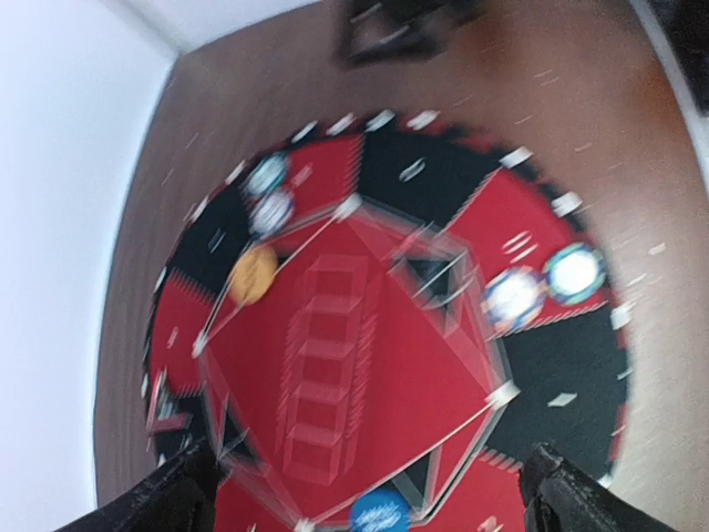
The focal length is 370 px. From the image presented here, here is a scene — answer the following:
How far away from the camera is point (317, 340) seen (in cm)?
31.2

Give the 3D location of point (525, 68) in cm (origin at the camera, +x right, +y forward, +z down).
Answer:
(15.6, 30.0, -20.2)

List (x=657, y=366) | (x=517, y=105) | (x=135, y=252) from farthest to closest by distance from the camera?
(x=135, y=252) → (x=517, y=105) → (x=657, y=366)

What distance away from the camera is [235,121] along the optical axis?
0.42 meters

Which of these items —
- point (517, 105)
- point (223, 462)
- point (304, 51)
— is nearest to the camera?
point (517, 105)

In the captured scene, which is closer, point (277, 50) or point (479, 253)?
point (479, 253)

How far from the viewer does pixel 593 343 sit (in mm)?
235

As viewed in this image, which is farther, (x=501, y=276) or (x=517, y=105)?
(x=517, y=105)

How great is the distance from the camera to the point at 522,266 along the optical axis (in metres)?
0.27

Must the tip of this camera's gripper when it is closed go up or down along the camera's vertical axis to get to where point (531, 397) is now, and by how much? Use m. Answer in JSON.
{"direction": "down", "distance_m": 0.034}

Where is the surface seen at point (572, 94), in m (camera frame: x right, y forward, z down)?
(0.190, 0.278, -0.167)

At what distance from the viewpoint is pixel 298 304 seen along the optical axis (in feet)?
1.07

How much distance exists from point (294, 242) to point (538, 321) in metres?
0.22

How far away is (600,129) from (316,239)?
10.87 inches

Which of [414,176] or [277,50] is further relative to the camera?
[277,50]

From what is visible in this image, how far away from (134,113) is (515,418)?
2.199 feet

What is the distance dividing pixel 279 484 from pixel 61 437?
36.1 cm

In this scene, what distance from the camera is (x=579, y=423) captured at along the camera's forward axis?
8.86 inches

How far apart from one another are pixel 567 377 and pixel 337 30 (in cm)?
45.2

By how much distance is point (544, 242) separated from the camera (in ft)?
0.86

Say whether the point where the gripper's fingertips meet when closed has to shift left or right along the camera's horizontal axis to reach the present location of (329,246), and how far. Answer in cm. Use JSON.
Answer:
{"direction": "left", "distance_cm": 3.2}

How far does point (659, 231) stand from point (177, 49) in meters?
0.77

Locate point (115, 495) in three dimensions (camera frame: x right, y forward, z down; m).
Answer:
(-0.340, 0.370, 0.298)

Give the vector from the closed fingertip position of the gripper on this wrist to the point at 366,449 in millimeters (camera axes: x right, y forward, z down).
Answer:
(0, 183, 84)

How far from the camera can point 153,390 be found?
0.36 metres

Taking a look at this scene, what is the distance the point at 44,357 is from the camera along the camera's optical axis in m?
0.37

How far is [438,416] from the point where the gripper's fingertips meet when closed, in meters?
0.19
